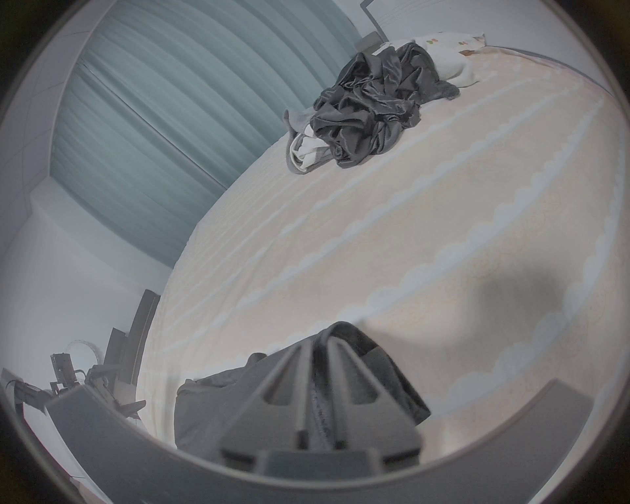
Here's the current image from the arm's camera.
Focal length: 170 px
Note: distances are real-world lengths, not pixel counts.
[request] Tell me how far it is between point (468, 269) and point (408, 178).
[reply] 0.113 m.
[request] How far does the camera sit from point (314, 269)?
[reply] 0.171 m.
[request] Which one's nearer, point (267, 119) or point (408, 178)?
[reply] Point (408, 178).
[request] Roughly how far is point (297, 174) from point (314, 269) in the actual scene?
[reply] 0.265 m.
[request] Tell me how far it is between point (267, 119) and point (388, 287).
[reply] 1.505 m.
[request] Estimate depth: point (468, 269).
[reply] 0.086 m.
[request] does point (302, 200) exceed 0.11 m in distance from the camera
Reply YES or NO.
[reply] YES.
